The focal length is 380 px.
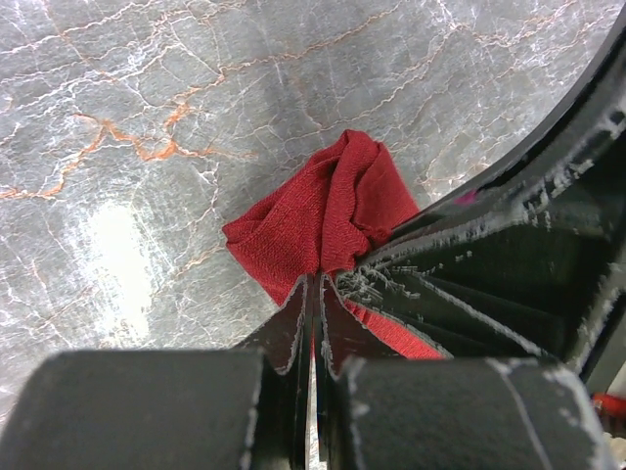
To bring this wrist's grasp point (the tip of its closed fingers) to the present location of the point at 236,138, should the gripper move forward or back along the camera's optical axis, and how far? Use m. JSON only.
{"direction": "forward", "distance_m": 0.025}

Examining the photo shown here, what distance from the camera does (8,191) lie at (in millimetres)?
153

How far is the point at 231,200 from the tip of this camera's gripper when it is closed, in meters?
0.060

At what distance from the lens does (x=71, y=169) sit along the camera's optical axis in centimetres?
15.8

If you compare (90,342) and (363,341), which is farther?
(90,342)

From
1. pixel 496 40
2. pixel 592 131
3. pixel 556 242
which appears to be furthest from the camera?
pixel 496 40

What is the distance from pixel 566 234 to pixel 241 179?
132 millimetres

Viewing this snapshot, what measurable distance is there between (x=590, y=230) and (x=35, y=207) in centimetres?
19.1

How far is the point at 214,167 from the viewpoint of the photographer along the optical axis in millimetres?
173

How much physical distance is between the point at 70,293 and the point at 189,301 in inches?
1.95

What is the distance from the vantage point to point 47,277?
16.2 centimetres

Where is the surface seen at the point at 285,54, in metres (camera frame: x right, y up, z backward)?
(-0.015, 0.083, -0.174)

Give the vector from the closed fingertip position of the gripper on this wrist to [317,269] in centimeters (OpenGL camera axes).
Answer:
(0.1, 0.6, -0.1)

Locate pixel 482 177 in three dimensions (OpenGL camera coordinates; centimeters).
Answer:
(5.0, 1.8, -11.7)

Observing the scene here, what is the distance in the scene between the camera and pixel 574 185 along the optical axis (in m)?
0.079

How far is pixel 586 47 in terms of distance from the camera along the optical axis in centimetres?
21.9

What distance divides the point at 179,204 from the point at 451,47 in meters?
0.156

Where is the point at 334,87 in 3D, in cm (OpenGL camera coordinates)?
(0.7, 7.1, -18.2)

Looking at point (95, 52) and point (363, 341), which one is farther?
point (95, 52)

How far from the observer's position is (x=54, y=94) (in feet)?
0.498

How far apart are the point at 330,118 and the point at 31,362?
17.3 centimetres

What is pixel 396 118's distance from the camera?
194mm

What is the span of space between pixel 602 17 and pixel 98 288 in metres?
0.304

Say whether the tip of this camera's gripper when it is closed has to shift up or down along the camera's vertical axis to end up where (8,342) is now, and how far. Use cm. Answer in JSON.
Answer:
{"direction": "down", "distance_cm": 2.6}

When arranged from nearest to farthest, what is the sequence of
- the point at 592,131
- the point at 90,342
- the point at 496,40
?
1. the point at 592,131
2. the point at 90,342
3. the point at 496,40

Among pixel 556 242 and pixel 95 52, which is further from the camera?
pixel 95 52

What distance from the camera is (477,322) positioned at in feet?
0.376
